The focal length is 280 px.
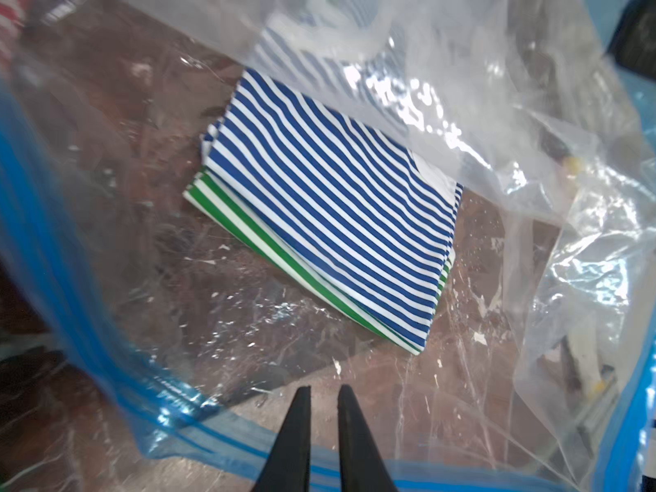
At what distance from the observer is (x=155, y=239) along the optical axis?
14.2cm

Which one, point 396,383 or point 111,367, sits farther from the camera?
point 396,383

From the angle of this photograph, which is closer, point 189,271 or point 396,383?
point 189,271

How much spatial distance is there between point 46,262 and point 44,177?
3.6 cm

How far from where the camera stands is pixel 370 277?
201 mm

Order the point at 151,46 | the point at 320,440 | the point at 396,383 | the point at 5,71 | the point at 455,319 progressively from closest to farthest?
the point at 5,71 < the point at 151,46 < the point at 320,440 < the point at 396,383 < the point at 455,319

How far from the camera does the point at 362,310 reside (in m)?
0.196

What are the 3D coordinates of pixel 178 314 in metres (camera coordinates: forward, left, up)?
(0.145, 0.079, -0.034)

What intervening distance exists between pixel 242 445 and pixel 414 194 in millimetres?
206

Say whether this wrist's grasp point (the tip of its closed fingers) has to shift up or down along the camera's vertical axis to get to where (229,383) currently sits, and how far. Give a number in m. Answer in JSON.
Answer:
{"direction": "down", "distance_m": 0.023}

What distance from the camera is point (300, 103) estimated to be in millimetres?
181

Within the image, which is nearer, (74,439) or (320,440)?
(74,439)

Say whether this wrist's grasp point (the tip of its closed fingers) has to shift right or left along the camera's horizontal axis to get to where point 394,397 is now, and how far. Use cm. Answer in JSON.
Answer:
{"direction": "right", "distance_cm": 5.4}

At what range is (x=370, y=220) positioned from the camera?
0.673ft

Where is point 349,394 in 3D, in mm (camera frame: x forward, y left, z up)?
(89, -7, -45)

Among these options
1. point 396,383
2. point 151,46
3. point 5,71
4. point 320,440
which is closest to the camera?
point 5,71

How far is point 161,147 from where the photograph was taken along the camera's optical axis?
0.148 m

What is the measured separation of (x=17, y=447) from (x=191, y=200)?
0.117m

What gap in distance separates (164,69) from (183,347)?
0.471 feet

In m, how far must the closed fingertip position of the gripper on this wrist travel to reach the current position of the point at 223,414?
0.088

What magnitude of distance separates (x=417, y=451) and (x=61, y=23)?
0.344 metres

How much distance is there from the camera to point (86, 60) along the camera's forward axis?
0.133 metres

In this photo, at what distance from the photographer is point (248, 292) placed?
0.545 ft

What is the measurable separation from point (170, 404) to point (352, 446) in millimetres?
115

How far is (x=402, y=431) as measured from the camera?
0.736 ft

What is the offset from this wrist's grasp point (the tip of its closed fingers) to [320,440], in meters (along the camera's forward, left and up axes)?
(0.088, 0.004, -0.070)

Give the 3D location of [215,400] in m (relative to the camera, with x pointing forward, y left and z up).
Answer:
(0.151, 0.062, -0.079)
